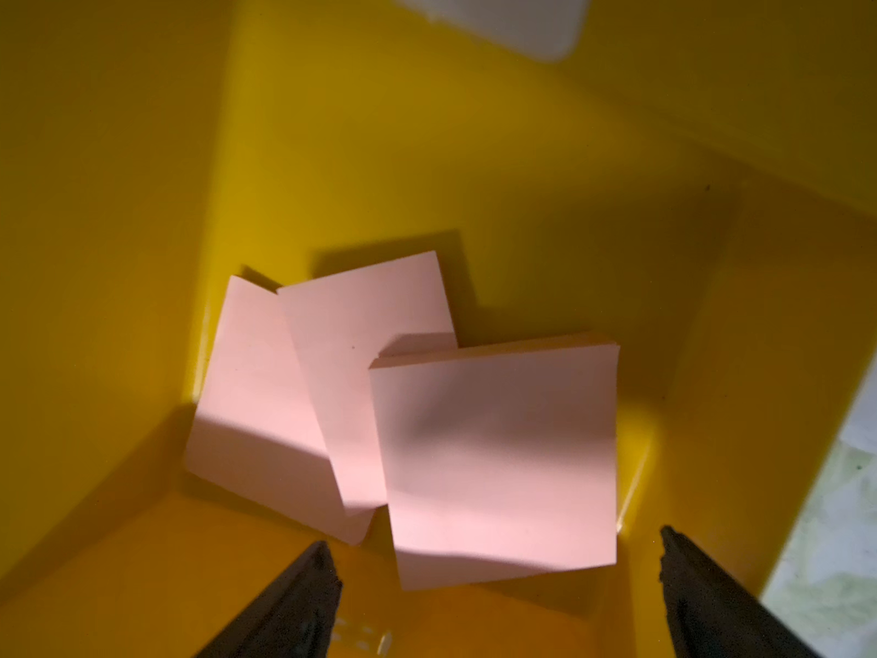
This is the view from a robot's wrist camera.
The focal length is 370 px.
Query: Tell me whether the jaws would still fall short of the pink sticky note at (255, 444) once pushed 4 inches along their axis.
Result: Nope
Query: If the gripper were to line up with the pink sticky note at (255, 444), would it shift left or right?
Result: Left
